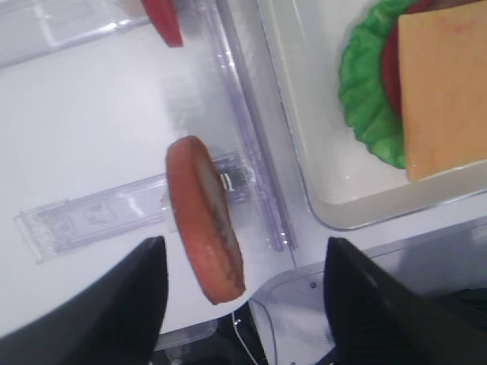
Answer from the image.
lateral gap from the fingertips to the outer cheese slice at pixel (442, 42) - 104 mm to the right
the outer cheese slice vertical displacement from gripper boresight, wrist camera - 58 mm up
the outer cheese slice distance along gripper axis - 104 mm
